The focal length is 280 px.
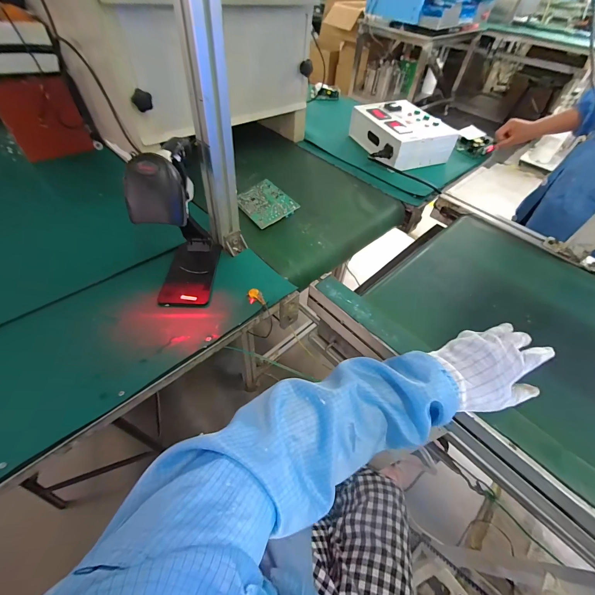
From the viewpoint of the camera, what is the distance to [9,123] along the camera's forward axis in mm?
678

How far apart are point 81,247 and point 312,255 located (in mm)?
608

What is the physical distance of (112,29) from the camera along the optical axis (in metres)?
0.460

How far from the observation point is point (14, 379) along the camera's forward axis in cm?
41.7

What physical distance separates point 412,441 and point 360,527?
0.326 m

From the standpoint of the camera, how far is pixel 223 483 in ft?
0.728

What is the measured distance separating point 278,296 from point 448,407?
28.3cm

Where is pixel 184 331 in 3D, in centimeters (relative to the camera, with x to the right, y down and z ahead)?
(-17.0, 5.1, 42.8)

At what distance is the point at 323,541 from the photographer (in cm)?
51.4

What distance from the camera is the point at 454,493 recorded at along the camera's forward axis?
950mm

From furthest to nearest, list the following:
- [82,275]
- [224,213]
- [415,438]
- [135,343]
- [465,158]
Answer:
[465,158], [82,275], [224,213], [135,343], [415,438]

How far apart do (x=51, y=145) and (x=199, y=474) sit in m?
0.920

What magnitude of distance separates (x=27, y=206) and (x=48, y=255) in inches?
4.04

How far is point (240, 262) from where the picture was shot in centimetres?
53.2

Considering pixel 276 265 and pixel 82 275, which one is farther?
pixel 82 275

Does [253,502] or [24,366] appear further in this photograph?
[24,366]

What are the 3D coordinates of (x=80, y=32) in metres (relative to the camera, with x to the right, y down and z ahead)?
(-0.420, -0.513, 0.551)

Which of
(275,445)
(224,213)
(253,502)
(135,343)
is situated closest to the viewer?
(253,502)

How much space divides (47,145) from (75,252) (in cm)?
28.7

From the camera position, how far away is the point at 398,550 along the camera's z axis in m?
0.486

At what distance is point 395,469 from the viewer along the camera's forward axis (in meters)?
0.876

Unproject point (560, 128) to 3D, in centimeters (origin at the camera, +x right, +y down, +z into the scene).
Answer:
(72.2, -46.4, 78.2)

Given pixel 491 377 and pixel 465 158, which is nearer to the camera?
pixel 491 377
